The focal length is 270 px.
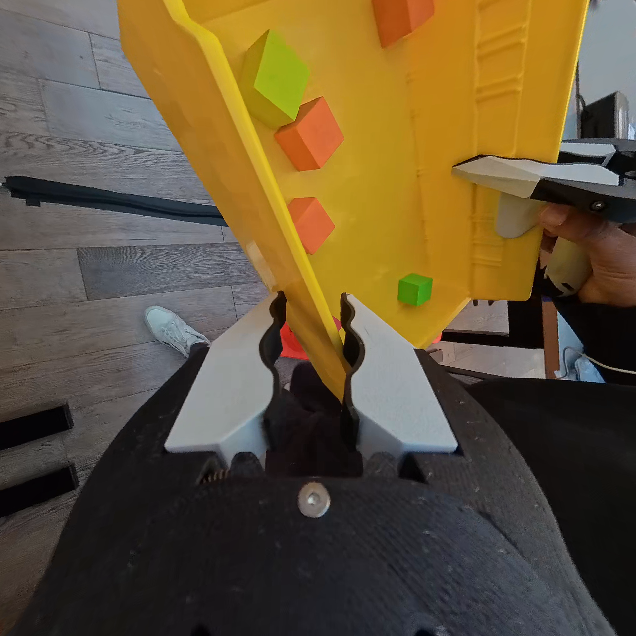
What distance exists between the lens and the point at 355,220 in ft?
0.721

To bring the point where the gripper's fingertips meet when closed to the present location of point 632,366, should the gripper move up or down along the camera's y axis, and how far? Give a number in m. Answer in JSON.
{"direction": "down", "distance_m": 0.059}

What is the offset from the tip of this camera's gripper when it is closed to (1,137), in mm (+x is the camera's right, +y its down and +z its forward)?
(-898, -499, 605)

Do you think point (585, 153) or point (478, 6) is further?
point (585, 153)

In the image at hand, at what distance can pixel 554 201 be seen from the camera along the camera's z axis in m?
0.189

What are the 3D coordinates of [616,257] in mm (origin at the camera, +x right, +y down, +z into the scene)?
(219, -44, 196)

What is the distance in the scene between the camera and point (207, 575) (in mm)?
41

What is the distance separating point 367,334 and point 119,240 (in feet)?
3.558

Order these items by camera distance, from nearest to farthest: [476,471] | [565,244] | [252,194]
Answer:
[476,471]
[252,194]
[565,244]

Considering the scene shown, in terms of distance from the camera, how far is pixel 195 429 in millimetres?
66

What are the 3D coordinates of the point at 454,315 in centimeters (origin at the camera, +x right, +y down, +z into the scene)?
(13.9, -0.3, 27.2)

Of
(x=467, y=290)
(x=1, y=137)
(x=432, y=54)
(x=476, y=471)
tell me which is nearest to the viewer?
(x=476, y=471)

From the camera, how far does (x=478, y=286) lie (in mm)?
278

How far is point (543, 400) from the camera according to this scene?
233 millimetres

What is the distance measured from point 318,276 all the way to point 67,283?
999mm

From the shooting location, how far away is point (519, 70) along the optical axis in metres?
0.173

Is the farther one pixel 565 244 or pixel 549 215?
pixel 565 244

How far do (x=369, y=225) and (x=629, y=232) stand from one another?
18.8 centimetres

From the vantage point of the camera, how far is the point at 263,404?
0.239ft

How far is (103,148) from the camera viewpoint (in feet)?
2.860

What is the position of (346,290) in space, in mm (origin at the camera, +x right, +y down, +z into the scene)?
(26, -25, 236)

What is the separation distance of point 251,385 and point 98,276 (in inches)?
41.92

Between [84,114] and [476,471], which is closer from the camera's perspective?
[476,471]

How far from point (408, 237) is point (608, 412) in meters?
0.209

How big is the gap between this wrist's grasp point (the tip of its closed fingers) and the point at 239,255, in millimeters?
1025

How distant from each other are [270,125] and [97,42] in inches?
49.13

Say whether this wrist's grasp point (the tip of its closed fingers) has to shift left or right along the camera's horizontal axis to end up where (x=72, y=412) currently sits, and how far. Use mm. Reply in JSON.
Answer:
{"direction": "left", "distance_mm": 774}
